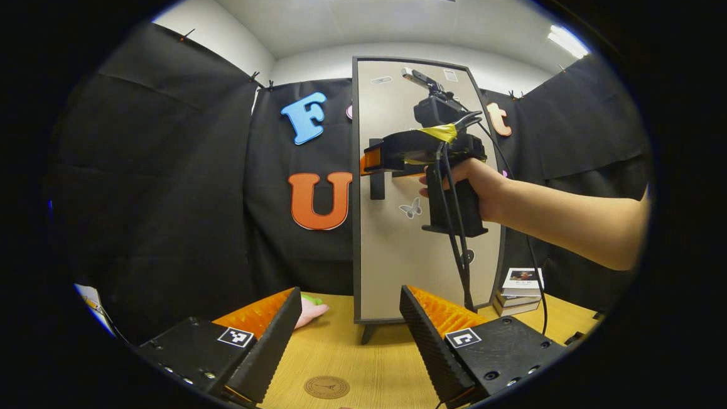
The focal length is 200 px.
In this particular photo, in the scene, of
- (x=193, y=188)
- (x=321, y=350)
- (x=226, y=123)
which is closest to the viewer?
(x=321, y=350)

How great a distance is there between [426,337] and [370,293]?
0.38 m

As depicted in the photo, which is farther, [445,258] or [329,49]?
[329,49]

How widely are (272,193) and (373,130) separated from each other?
646 millimetres

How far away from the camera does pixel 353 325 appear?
1.889 feet

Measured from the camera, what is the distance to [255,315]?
9.2 centimetres

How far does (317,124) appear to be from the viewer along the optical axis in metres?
0.94

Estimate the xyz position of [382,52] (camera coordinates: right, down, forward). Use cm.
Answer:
(18.7, -153.1, 129.5)

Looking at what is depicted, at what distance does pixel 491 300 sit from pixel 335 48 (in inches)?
89.62

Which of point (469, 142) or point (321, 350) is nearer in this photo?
point (469, 142)

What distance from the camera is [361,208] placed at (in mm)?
440

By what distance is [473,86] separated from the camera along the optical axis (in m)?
0.45

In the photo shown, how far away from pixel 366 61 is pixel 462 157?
488 millimetres

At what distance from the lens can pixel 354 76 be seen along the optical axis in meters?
0.46

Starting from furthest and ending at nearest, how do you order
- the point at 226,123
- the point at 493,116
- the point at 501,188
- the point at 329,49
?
the point at 329,49, the point at 493,116, the point at 226,123, the point at 501,188

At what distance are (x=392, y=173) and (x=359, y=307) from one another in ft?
1.22

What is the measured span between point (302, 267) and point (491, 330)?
918mm

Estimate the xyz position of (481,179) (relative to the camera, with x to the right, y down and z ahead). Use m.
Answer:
(0.148, -0.034, 0.218)

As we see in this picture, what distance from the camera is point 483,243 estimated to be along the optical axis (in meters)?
0.43

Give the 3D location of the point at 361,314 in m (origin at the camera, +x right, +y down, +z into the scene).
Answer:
(-0.003, 0.314, 0.436)

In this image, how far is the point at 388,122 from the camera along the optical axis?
1.467 ft

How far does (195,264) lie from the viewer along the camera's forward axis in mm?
601

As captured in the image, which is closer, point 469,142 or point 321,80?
point 469,142
